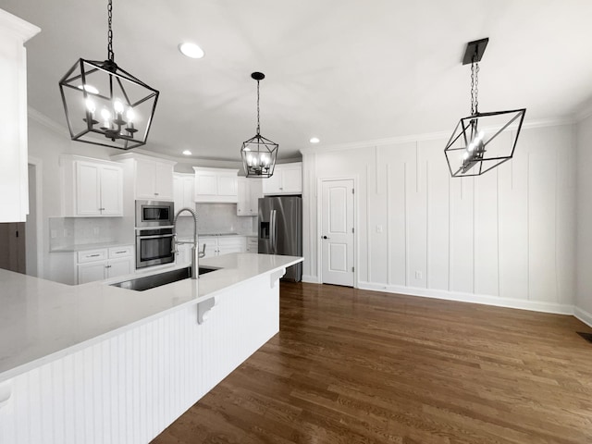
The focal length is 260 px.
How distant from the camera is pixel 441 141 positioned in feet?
13.3

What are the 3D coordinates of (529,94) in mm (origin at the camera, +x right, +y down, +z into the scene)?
(2475, -1348, 2783)

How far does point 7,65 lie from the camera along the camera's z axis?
0.98 meters

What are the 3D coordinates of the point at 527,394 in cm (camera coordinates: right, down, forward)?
(173, 129, 196)

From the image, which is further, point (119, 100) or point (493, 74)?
point (493, 74)

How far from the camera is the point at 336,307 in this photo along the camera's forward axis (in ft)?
12.3

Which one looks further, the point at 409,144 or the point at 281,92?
the point at 409,144

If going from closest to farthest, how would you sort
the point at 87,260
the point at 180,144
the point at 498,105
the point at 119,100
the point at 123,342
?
the point at 119,100
the point at 123,342
the point at 498,105
the point at 87,260
the point at 180,144

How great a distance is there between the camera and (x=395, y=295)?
4285 mm

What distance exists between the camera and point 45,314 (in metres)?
1.15

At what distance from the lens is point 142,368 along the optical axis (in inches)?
60.6

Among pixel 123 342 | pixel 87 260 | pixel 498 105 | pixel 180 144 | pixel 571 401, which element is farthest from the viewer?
pixel 180 144

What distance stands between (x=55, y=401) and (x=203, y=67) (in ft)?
7.90

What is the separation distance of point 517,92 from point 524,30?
3.85ft

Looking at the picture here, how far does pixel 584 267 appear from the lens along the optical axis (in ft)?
10.7

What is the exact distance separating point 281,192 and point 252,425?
423 cm

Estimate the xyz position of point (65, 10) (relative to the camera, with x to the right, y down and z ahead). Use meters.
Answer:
(-1.47, -1.35, 1.68)

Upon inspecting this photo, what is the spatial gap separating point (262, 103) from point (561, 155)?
395 cm

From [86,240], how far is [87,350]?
3855 mm

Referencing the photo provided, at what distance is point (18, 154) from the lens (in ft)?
3.34

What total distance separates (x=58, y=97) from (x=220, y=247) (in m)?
3.48

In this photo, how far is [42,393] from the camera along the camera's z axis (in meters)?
1.13

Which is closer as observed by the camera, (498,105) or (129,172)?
(498,105)
